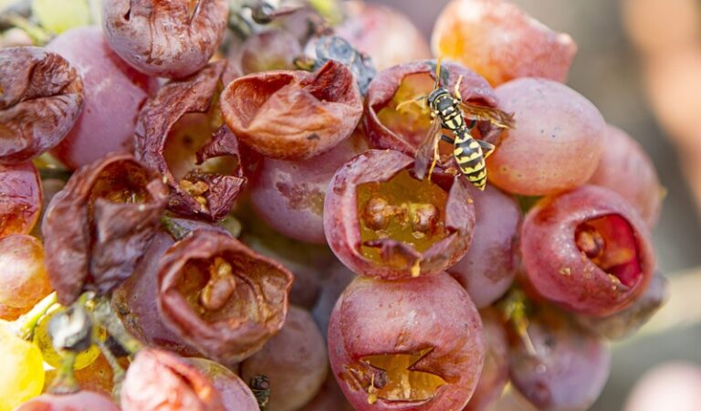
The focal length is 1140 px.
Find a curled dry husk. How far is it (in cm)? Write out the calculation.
Location: (215, 147)
Edges: (179, 81), (206, 218)
Apparent size = √((206 - 179)² + (218 - 81)²) = 140 px
Physical size ≈ 1.8 cm
Distance from the camera = focal length · physical size / apparent size = 1140 · 1.8 / 140 = 14.7 cm
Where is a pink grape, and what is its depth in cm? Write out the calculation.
Location: (99, 98)
Edges: (98, 28), (101, 156)
Apparent size = √((101 - 98)² + (156 - 28)²) = 128 px
Physical size ≈ 1.8 cm
Distance from the camera = focal length · physical size / apparent size = 1140 · 1.8 / 128 = 16.0 cm
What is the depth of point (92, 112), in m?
0.15
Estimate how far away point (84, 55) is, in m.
0.16
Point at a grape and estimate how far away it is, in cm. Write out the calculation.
Location: (395, 217)
Edges: (326, 201), (470, 234)
Apparent size = √((470 - 326)² + (234 - 201)²) = 148 px
Physical size ≈ 1.8 cm
Distance from the camera = focal length · physical size / apparent size = 1140 · 1.8 / 148 = 13.9 cm
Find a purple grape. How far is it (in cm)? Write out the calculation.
Location: (490, 247)
Edges: (479, 308), (499, 191)
Apparent size = √((499 - 479)² + (308 - 191)²) = 119 px
Physical size ≈ 1.7 cm
Distance from the camera = focal length · physical size / apparent size = 1140 · 1.7 / 119 = 16.3 cm
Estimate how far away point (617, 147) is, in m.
0.18
